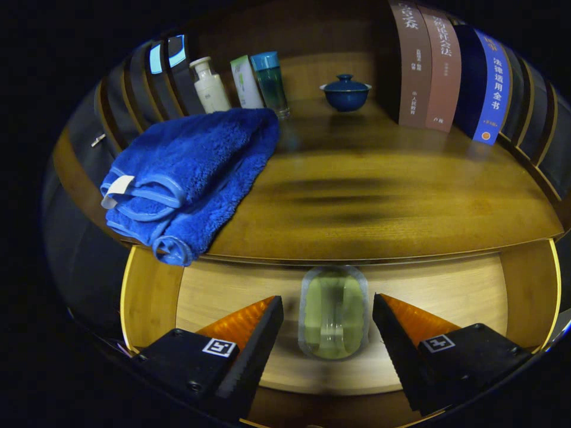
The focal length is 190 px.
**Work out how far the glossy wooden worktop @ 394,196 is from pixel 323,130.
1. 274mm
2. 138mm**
2. 138mm

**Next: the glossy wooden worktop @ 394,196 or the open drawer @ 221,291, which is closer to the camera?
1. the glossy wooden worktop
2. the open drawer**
1. the glossy wooden worktop

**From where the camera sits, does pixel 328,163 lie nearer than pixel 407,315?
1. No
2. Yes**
1. No

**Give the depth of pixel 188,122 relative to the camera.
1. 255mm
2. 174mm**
2. 174mm

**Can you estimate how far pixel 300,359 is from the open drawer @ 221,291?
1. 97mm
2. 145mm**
2. 145mm

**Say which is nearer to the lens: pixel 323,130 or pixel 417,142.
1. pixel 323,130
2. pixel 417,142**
2. pixel 417,142

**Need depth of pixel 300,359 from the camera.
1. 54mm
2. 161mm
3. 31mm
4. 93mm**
2. 161mm

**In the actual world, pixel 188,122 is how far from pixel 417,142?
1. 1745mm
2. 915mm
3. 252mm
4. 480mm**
3. 252mm

